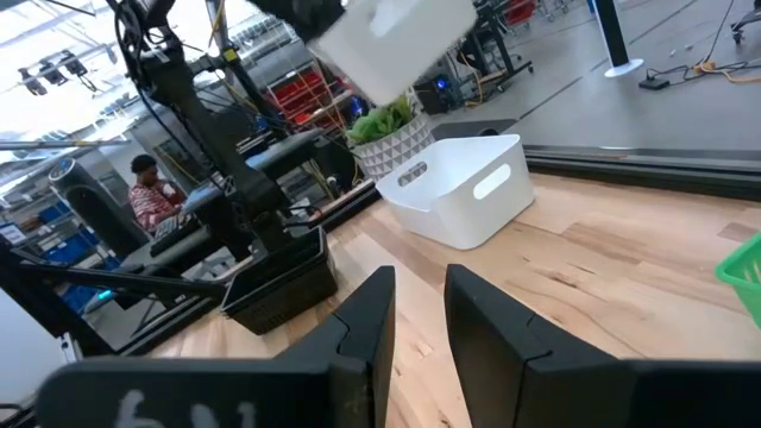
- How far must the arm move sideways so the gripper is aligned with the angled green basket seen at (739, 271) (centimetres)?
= 18.6 to the right
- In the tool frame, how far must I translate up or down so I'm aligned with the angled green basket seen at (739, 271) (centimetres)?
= 4.8 down
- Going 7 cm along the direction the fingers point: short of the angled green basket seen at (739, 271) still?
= yes
